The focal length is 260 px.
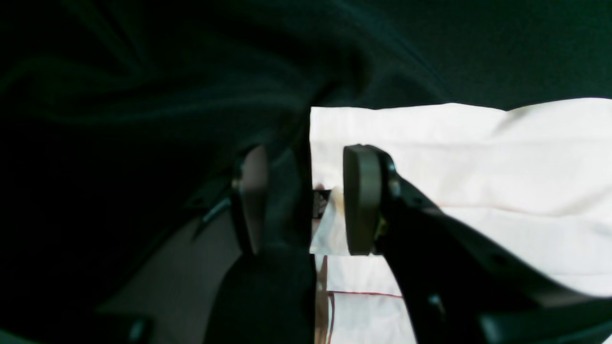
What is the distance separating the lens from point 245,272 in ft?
0.64

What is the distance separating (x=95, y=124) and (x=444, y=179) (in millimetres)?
255

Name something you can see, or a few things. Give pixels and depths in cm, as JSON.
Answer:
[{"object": "black cloth", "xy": [144, 71], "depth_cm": 18.6}, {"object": "shirt", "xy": [478, 157], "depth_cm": 17.1}]

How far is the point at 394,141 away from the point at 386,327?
12.8cm

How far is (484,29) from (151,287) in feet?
0.73

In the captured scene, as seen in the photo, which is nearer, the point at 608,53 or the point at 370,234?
the point at 370,234

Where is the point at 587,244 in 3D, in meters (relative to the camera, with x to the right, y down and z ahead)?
(0.176, 0.044, 0.162)

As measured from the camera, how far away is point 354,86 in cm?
17.9

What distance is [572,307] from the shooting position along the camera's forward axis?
0.141 ft

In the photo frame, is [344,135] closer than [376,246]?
No

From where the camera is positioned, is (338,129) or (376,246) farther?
(338,129)

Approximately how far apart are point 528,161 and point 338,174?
0.12 m

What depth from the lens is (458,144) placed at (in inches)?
6.79

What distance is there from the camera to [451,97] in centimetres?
17.2

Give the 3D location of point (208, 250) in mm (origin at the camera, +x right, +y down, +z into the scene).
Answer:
(-30, 22, 77)

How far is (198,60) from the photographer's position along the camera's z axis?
183 millimetres

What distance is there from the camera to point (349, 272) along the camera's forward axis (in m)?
0.18

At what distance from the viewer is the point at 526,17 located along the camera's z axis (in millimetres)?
165
